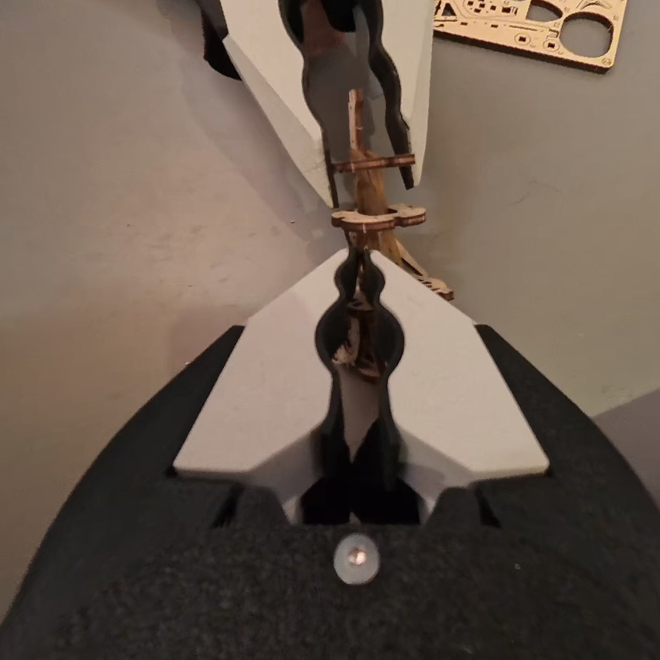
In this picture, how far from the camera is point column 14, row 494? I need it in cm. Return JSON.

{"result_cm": 19.1}

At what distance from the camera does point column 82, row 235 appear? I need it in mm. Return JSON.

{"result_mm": 214}

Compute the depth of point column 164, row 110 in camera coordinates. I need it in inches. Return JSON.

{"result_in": 8.9}

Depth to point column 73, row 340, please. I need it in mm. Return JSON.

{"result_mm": 203}

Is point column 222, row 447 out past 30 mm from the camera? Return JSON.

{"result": true}

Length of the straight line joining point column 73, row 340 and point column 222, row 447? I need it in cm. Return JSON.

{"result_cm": 16.9}

